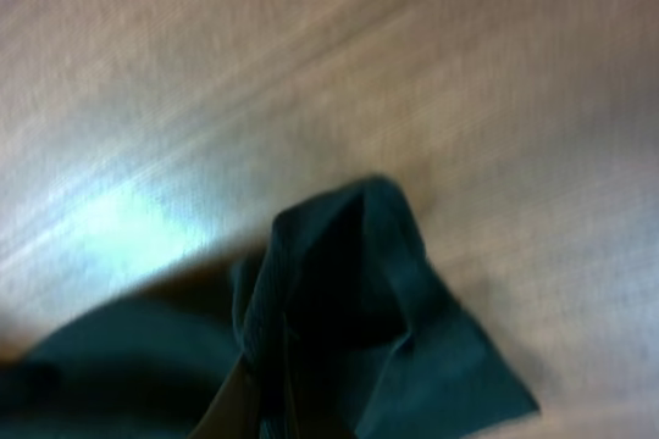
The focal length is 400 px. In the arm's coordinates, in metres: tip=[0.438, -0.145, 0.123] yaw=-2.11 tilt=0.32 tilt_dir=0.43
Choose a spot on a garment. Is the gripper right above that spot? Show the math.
Garment: at (409, 365)
Where the gripper would land: (341, 229)
Gap right in the picture ≈ 0.041 m
Gap up in the picture ≈ -0.074 m
Picture right, in the arm's axes = (cos(yaw), sin(yaw)) = (cos(-2.11), sin(-2.11)) = (-0.513, -0.858)
Picture up, in the arm's axes = (-sin(yaw), cos(yaw)) = (0.858, -0.513)
Move = gap right × picture right + gap up × picture up = 0.041 × (-0.513, -0.858) + (-0.074) × (0.858, -0.513) = (-0.085, 0.003) m
Target = tip + move = (0.438, -0.145) + (-0.085, 0.003) = (0.353, -0.142) m
Distance to move = √((-0.085)² + 0.003²) = 0.085 m
Lined up (within 0.02 m)? 0.085 ≥ 0.02, so no
